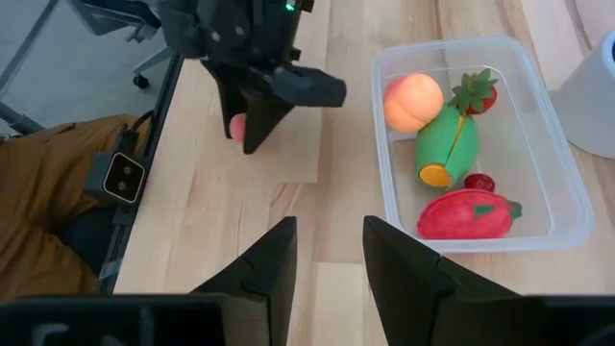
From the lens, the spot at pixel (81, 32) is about 176.3 centimeters away.
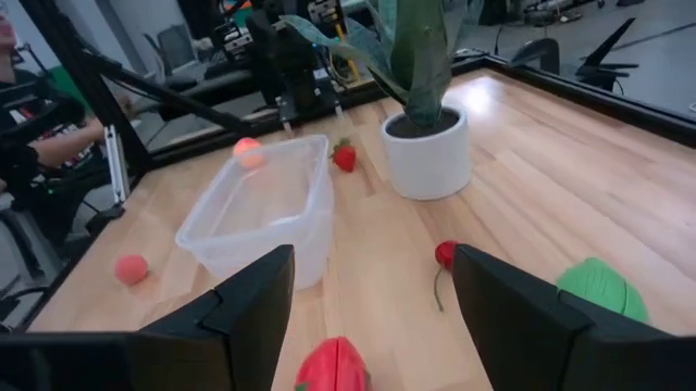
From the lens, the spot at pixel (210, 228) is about 32.1 centimeters away.
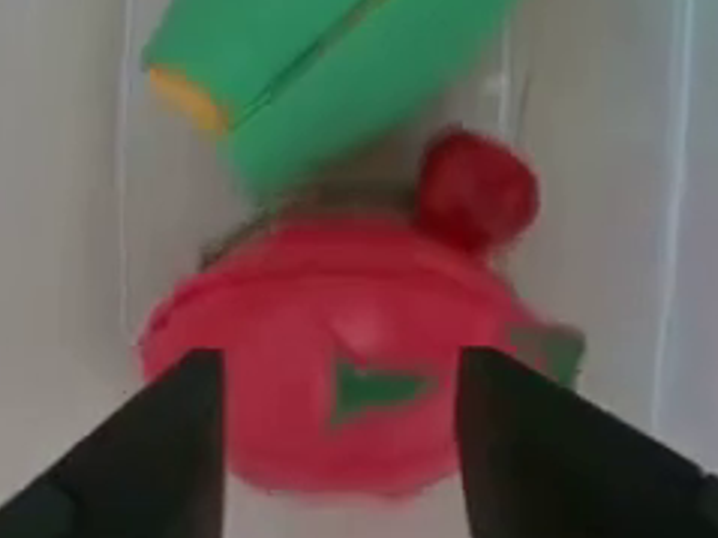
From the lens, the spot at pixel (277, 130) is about 15.0 centimeters away.
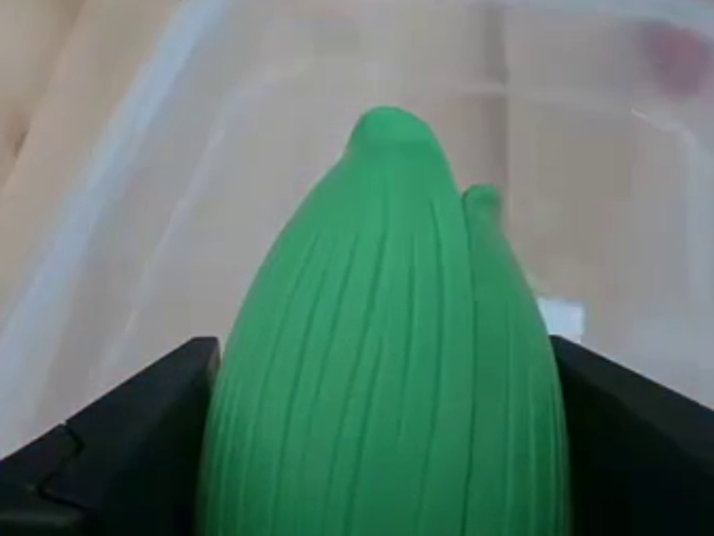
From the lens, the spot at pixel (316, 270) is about 8.3 centimeters away.
